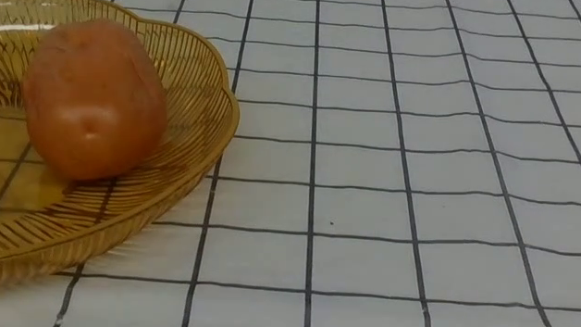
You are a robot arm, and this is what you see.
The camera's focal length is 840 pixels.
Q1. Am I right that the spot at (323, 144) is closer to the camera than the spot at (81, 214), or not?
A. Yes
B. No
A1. B. No

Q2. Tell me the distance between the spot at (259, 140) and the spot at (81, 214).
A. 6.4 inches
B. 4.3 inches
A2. B. 4.3 inches

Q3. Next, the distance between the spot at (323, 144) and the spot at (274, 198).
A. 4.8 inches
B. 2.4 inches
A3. B. 2.4 inches

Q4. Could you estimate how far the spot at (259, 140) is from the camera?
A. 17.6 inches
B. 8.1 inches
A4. A. 17.6 inches

